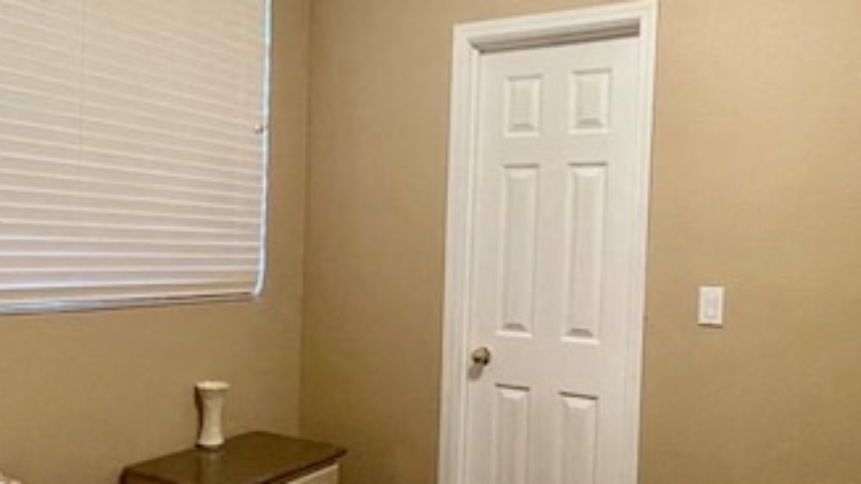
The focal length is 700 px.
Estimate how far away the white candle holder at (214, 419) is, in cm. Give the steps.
Edge pixels: (212, 380), (212, 449)
Actual size ≈ 23.3 cm
Size in pixels = 449 − 380 = 69 px
Distance = focal length × actual size / size in pixels = 700 × 23.3 / 69 = 236.4 cm
